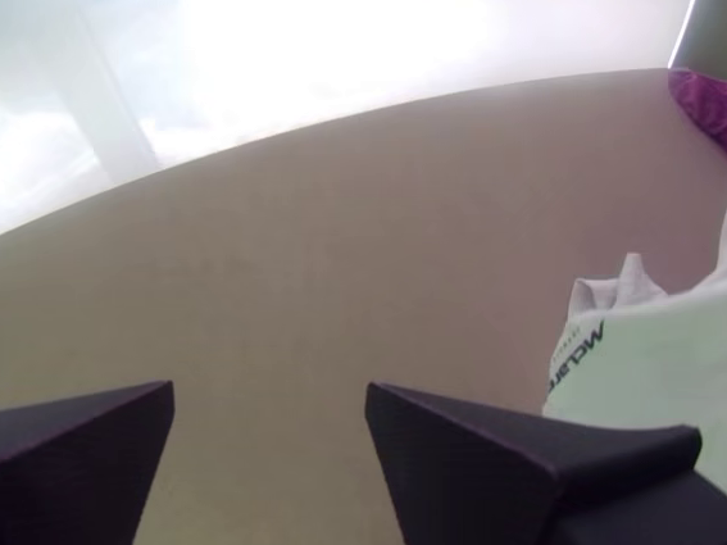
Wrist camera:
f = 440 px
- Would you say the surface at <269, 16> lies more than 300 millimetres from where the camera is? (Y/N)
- Y
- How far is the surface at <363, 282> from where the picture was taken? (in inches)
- 14.7 inches
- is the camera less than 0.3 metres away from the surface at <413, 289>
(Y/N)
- N
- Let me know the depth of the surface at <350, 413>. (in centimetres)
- 31.8 centimetres
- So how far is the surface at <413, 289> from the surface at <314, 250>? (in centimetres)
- 9.3 centimetres
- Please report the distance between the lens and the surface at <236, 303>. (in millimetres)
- 362 millimetres
